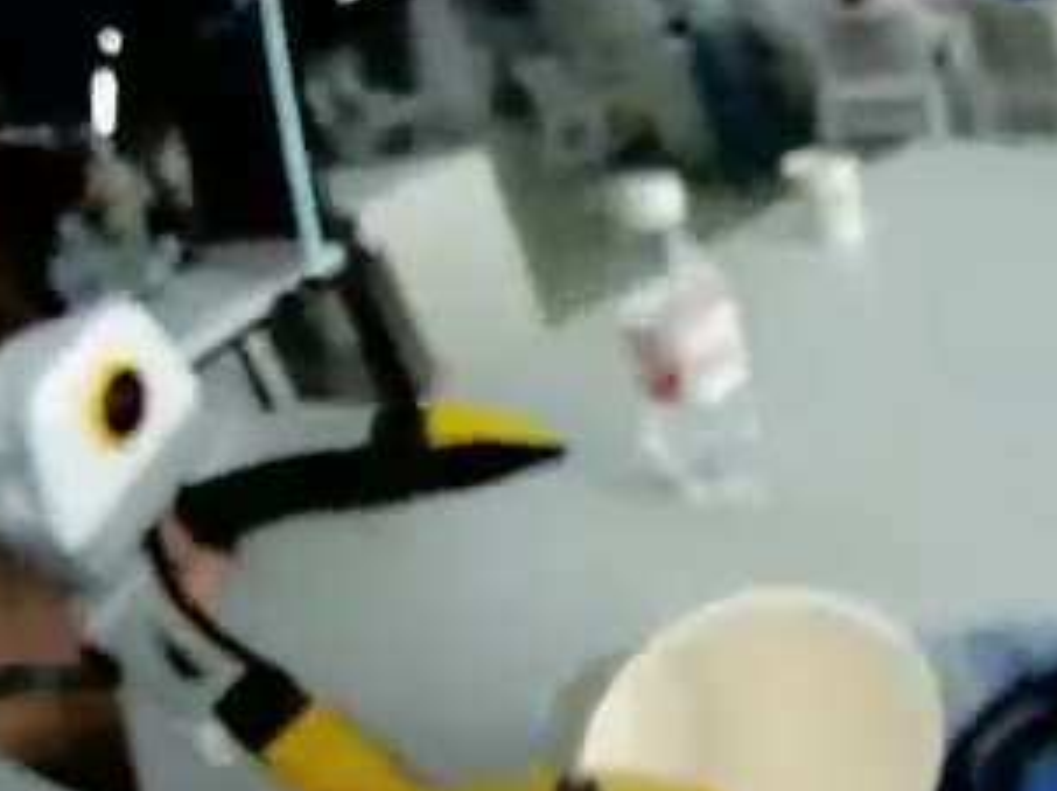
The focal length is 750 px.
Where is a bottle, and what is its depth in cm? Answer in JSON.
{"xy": [680, 316], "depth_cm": 35.6}
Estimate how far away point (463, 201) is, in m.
1.93
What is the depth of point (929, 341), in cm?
48.5
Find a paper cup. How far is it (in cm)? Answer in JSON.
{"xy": [782, 701], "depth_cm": 12.5}
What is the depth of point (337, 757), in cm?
16.4
